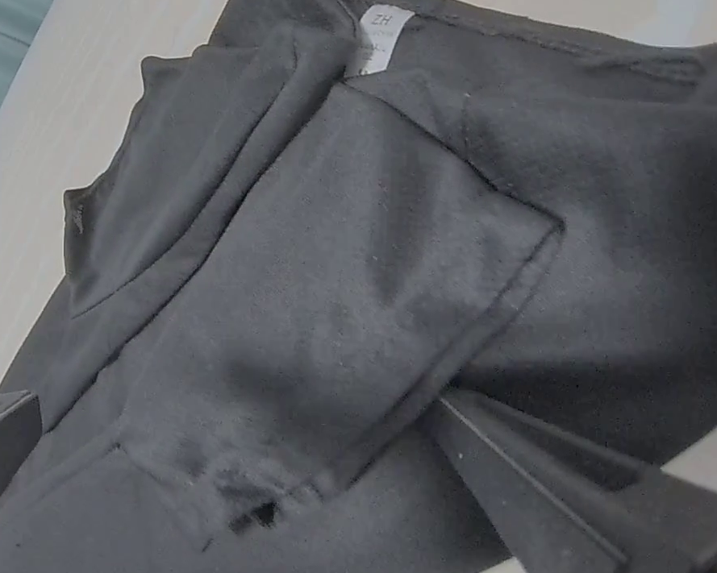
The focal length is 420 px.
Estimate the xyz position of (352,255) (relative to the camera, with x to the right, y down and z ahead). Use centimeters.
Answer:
(-0.1, -0.8, 10.9)

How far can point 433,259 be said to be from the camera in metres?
0.098

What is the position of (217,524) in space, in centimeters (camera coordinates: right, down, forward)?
(-3.9, 7.7, 12.2)

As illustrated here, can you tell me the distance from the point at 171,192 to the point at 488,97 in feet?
0.441

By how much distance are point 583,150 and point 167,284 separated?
15.0 cm

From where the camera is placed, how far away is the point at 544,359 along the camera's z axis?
8.8 centimetres

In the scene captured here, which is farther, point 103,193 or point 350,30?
point 103,193

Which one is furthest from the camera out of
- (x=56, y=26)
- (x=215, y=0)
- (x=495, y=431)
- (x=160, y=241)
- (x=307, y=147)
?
(x=56, y=26)

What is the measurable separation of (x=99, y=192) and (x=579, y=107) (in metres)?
0.246

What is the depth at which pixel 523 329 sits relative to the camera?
0.091 meters

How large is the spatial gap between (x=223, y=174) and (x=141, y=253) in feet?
0.195

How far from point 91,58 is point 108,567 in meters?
0.448

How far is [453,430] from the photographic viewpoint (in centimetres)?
9.3

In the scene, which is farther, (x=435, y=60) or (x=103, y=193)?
(x=103, y=193)

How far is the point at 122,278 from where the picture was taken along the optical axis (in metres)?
0.175

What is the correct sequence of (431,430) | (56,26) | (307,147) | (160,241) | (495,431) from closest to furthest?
(495,431)
(431,430)
(307,147)
(160,241)
(56,26)

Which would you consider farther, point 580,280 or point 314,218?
point 314,218

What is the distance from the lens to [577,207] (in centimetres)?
8.5

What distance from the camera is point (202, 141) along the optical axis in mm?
159

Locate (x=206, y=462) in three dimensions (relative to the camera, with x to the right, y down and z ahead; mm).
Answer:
(-43, 55, 120)

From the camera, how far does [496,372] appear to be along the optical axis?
9.7cm

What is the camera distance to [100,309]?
7.18 inches

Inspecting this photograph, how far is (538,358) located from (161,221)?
0.472ft
